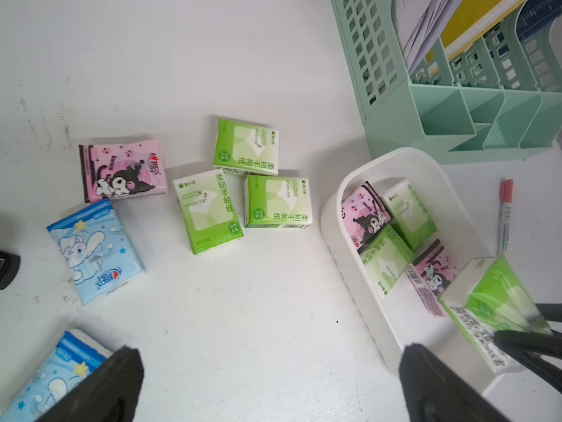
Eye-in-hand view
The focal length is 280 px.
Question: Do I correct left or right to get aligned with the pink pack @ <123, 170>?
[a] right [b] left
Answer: b

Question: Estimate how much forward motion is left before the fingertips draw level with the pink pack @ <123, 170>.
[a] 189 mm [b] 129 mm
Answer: a

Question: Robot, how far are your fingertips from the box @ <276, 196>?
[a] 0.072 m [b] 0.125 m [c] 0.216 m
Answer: c

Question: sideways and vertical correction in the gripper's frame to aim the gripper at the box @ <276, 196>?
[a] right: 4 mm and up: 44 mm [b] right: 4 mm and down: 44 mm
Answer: b

